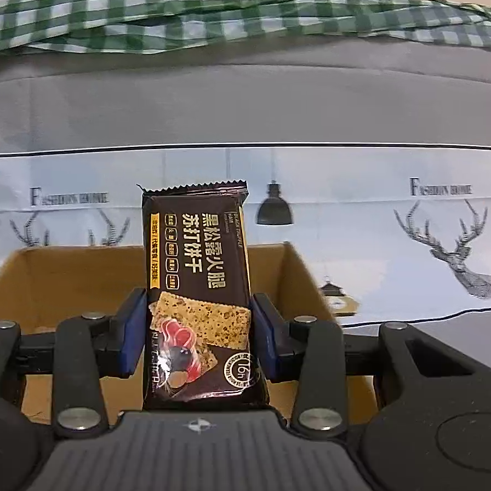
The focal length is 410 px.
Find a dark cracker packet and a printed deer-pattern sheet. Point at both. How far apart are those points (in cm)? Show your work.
Dark cracker packet: pixel (199, 357), depth ~ 12.3 cm
Printed deer-pattern sheet: pixel (412, 233), depth ~ 59.8 cm
Gap across the image ~ 34.3 cm
Depth gap = 59.8 - 12.3 = 47.5 cm
Total distance = sqrt(gap across the image**2 + depth gap**2) = sqrt(34.3**2 + 47.5**2) = 58.6 cm
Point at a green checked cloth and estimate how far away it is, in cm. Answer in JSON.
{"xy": [150, 16], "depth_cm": 58.5}
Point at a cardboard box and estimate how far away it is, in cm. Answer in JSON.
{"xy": [41, 285], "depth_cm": 39.7}
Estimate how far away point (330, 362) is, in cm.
7.6
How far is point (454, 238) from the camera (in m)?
0.59
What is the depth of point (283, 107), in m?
0.61
